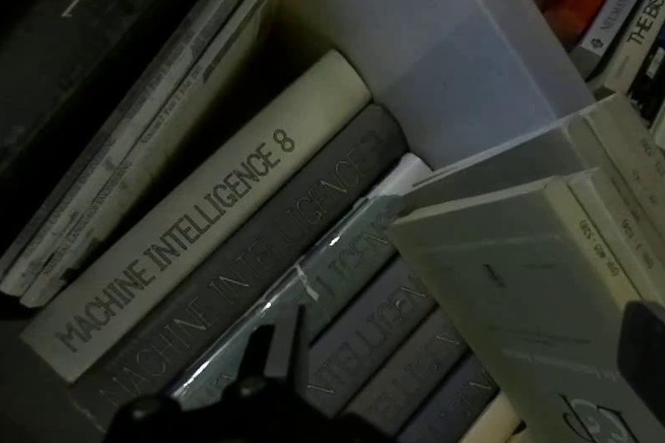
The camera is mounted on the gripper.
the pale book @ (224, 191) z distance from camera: 34 cm
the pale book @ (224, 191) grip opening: 4 cm
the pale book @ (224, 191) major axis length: 25 cm
